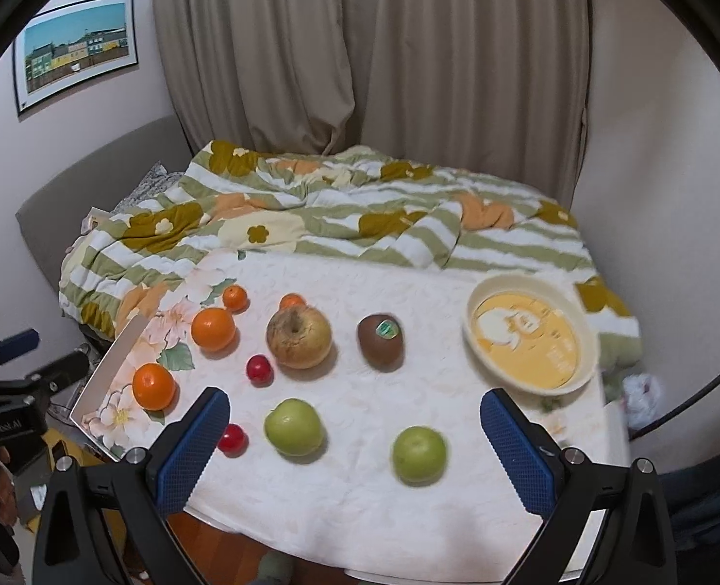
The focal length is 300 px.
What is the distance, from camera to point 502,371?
0.934 ft

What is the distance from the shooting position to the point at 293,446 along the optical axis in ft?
0.78

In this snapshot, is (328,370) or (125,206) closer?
(328,370)

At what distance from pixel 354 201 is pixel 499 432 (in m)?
0.95

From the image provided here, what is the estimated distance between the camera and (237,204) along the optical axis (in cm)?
96.7

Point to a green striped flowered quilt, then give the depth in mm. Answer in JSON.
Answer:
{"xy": [353, 204], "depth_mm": 943}

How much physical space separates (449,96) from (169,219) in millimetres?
1318

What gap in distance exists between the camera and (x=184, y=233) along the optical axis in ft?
3.06

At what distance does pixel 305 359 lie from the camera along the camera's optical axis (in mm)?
303

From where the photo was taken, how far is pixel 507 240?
2.785ft

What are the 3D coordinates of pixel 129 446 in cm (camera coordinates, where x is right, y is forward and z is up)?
(-27.5, 23.9, -17.9)

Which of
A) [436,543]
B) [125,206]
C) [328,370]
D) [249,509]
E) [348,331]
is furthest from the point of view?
[125,206]

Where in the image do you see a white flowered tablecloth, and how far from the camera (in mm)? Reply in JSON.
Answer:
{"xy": [367, 491], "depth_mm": 233}

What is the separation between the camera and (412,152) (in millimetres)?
1406

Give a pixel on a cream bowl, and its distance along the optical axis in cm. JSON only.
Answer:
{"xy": [586, 335], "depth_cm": 31.9}

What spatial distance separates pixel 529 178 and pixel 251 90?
4.872 feet

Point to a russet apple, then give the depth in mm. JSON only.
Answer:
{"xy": [298, 338], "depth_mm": 302}

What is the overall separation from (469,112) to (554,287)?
115.1 centimetres

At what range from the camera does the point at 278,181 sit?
1.06m

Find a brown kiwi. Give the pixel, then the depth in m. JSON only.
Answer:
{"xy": [380, 341], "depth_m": 0.317}

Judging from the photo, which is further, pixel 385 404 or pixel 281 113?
pixel 281 113

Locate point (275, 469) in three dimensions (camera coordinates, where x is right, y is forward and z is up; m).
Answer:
(-0.083, 0.248, -0.173)
